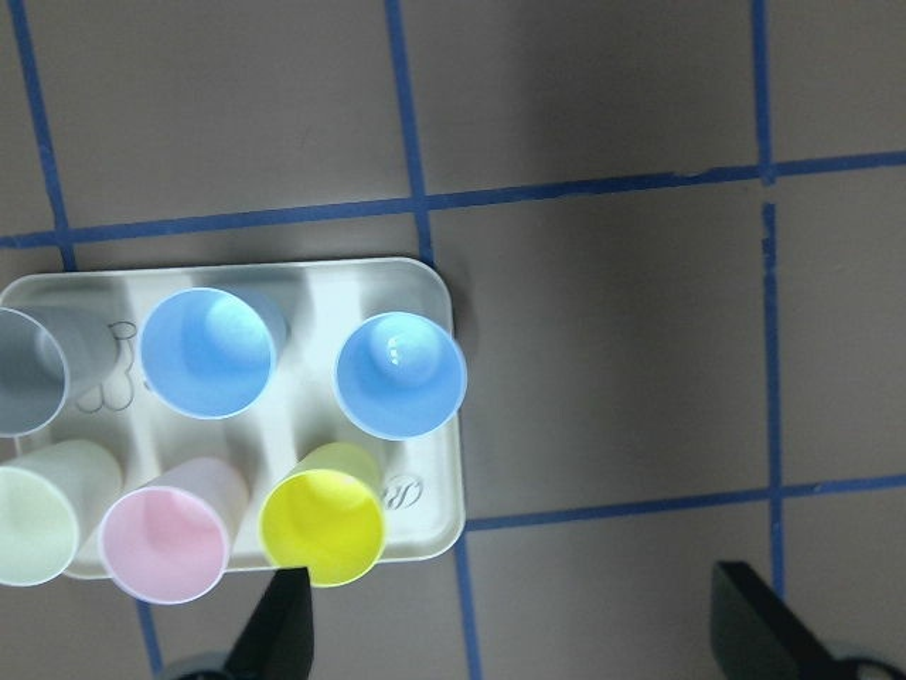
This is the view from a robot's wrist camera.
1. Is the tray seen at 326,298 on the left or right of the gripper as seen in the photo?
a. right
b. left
b. left
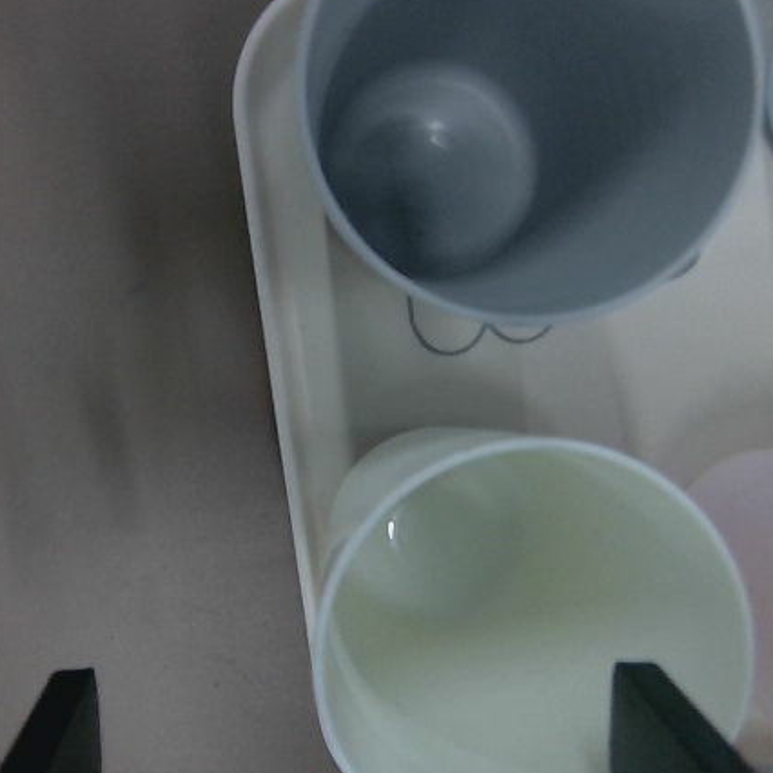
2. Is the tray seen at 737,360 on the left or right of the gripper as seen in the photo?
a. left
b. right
b. right
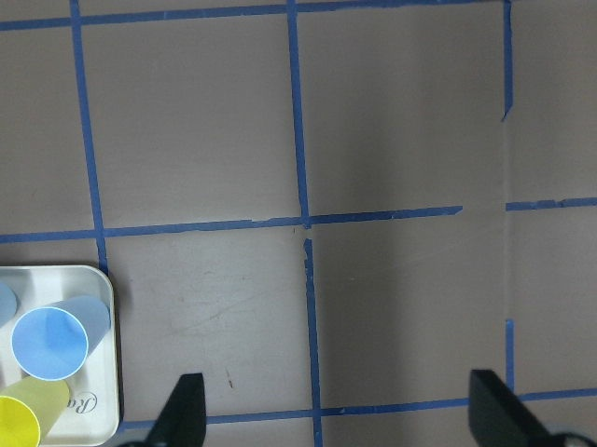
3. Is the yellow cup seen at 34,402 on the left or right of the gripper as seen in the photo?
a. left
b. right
a. left
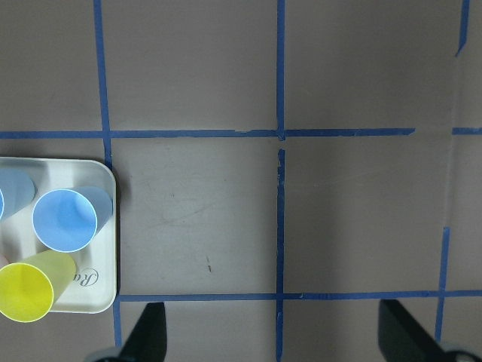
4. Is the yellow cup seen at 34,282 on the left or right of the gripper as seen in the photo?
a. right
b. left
b. left
